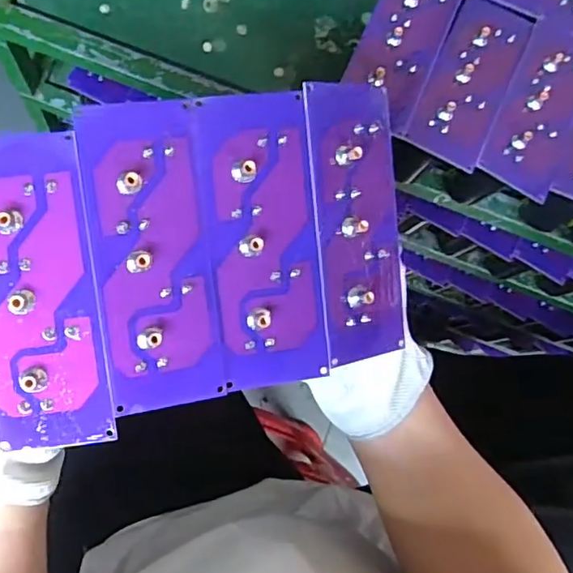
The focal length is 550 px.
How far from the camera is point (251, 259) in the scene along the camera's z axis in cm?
26.0

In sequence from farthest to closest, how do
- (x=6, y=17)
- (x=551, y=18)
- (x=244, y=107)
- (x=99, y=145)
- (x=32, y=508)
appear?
(x=551, y=18) > (x=6, y=17) > (x=32, y=508) > (x=244, y=107) > (x=99, y=145)

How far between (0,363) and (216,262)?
0.354 ft

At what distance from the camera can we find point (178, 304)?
0.813ft

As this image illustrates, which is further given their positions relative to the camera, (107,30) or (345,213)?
(107,30)

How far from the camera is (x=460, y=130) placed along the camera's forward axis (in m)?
0.398

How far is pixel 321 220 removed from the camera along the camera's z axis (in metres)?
0.270

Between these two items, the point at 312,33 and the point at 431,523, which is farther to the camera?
the point at 312,33

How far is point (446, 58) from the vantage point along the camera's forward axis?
1.351 ft

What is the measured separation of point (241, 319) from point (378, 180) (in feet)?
0.340

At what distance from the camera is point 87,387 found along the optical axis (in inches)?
9.20

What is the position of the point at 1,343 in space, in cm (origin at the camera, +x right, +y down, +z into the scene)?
(-12.6, 2.5, 22.4)

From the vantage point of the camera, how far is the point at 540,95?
41.7 centimetres

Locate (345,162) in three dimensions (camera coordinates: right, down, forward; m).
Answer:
(0.027, -0.061, 0.276)

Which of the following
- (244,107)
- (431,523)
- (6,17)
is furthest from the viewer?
(6,17)

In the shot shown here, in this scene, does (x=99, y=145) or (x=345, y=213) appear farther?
(x=345, y=213)

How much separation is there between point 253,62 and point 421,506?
34.3 centimetres

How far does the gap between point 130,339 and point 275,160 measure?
0.356 feet

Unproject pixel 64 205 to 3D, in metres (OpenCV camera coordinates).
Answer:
(-0.097, -0.036, 0.227)

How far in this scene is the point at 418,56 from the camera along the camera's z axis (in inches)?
15.85

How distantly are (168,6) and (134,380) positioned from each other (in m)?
0.330

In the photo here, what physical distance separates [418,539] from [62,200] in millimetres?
287

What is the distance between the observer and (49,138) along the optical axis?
22.4cm
